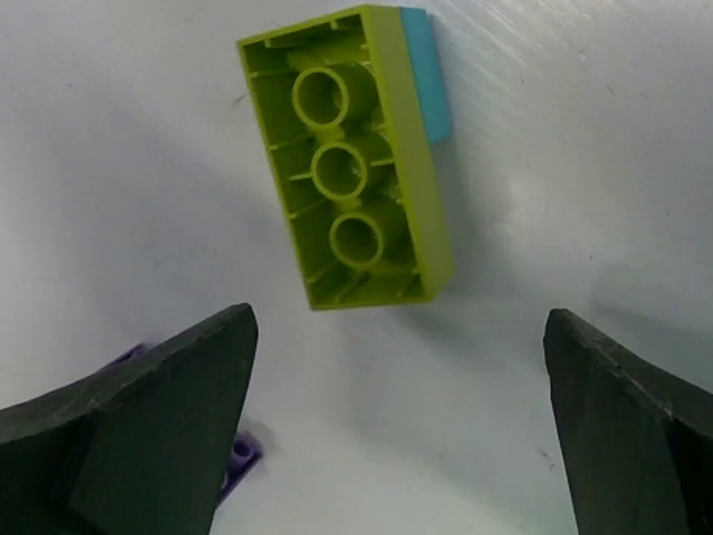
Prompt: What distance is the cyan lego at x=430, y=87 from the camera at (inches)? Round it. Return JSON.
Response: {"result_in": 6}

Prompt: What is the direct line distance between the spot at pixel x=424, y=337 and the yellow-green lego at x=353, y=195 (inches)? Round it. Return JSON.
Response: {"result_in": 3}

Prompt: Compute the depth of the yellow-green lego at x=353, y=195 in camera coordinates. (in inches) Round it. Return JSON.
Response: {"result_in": 5}

Prompt: Which is nearest the camera out of the spot at pixel x=96, y=509 and the spot at pixel x=152, y=62? Return JSON.
Response: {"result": "spot at pixel x=96, y=509"}

Prompt: Depth order question: does the spot at pixel x=477, y=322 come after the spot at pixel x=33, y=484 going away from the camera? Return JSON.
Response: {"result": true}

Prompt: How far away from the viewer does the spot at pixel x=543, y=489 sit (inches)? Round it. Return JSON.
Response: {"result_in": 7}

